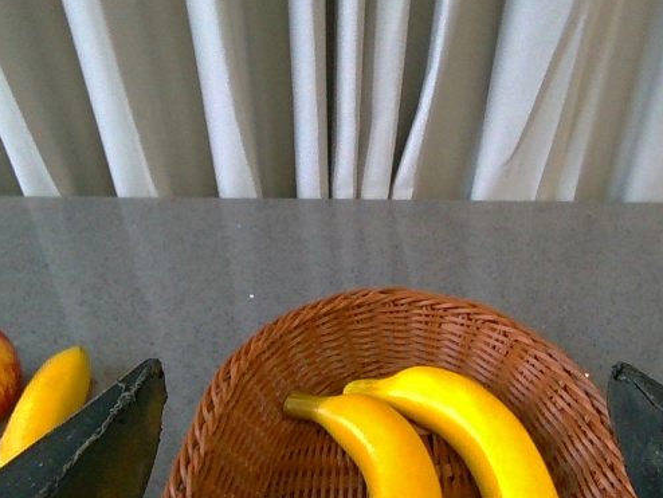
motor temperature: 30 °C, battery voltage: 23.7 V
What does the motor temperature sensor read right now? 30 °C
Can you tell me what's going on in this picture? A gripper's two dark fingers are over a grey surface with a brown wicker basket holding two yellow bananas, while more fruit sits off to the left and light curtains hang behind.
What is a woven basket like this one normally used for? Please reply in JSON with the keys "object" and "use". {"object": "woven basket", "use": "holding or carrying things such as fruit"}
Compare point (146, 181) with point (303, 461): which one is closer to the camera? Point (303, 461)
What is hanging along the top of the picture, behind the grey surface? Those are pale, pleated curtains.
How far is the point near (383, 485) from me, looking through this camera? 27.9cm
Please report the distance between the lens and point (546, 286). 51.2cm
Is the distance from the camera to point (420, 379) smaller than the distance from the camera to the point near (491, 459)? No
